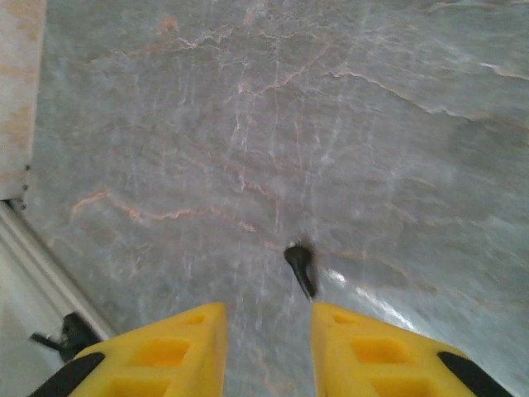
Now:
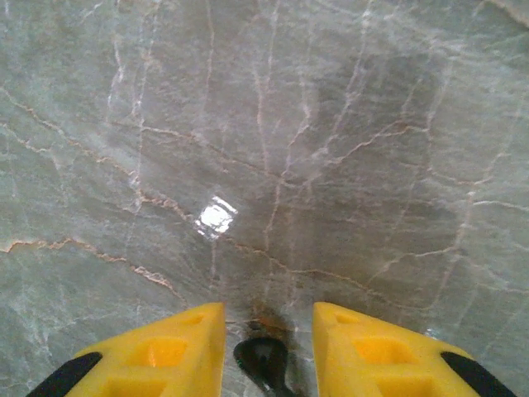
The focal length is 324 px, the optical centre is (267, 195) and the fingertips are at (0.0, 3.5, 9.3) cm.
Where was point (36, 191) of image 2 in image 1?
[194, 184]
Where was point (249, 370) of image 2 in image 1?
[291, 261]
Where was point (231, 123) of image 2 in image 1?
[285, 146]
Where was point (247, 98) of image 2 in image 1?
[292, 134]
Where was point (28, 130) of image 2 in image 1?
[194, 154]
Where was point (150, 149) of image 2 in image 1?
[249, 160]
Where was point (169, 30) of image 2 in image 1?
[259, 106]
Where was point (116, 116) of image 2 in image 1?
[234, 145]
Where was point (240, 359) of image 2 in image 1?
[287, 256]
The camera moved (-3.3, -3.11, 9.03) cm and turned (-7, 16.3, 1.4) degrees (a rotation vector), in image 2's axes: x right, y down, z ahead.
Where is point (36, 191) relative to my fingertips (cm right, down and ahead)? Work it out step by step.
In image 1: (194, 184)
Lens distortion: small
Corrected for the turn = (194, 184) rotated by (7, -16.3, -1.4) degrees = (85, 143)
Shift in x = 85 − 36 = 49 px
Pixels from centre = 85 − 267 = -182 px
Depth = (focal length × move right − pixels from centre × move ahead) ÷ shift = (324 × (-3.3) − (-182) × 9.03) ÷ 49 = (-1069.2 − (-1643.46)) ÷ 49 = 574.26 ÷ 49 = 11.7 cm
Right of the camera = (x − centre x) × depth ÷ focal length = (36 − 267) × 11.7 ÷ 324 = -8.3 cm
Down from the camera = (y − centre y) × depth ÷ focal length = (191 − 195) × 11.7 ÷ 324 = -0.1 cm
Offset = (right, down, depth) − fingertips = (-8.3, -0.1, 11.7) − (0.0, 3.5, 9.3) = (-8.3, -3.6, 2.4) cm
Is that point where the fingertips would close? no
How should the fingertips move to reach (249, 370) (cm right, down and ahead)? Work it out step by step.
In image 1: (291, 261)
Lens distortion: small
Corrected for the turn = (291, 261) rotated by (7, -16.3, -1.4) degrees = (199, 222)
Shift in y = 222 − 370 = -148 px
Pixels from centre = 222 − 195 = 27 px
Depth = (focal length × move down − pixels from centre × move ahead) ÷ shift = (324 × (-3.11) − 27 × 9.03) ÷ (-148) = (-1007.64 − 243.81) ÷ (-148) = -1251.45 ÷ (-148) = 8.5 cm
Right of the camera = (x − centre x) × depth ÷ focal length = (249 − 267) × 8.5 ÷ 324 = -0.5 cm
Down from the camera = (y − centre y) × depth ÷ focal length = (370 − 195) × 8.5 ÷ 324 = 4.6 cm
Offset = (right, down, depth) − fingertips = (-0.5, 4.6, 8.5) − (0.0, 3.5, 9.3) = (-0.5, 1.1, -0.8) cm
Is that point where the fingertips would close? yes
